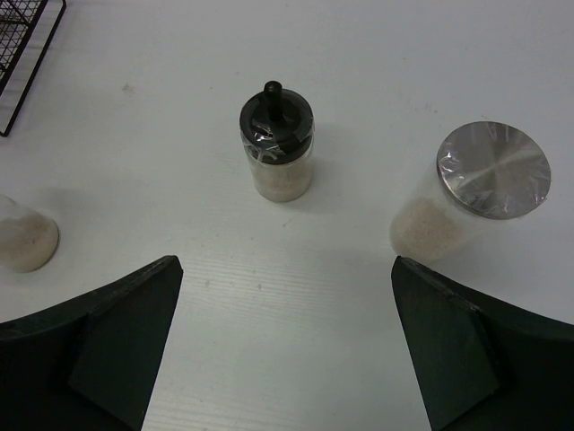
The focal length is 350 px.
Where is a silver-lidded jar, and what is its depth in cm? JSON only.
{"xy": [489, 180], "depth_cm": 21.4}
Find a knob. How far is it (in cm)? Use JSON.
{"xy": [274, 104], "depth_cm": 26.6}
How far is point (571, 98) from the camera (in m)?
0.41
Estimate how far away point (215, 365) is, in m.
0.33
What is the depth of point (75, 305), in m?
0.09
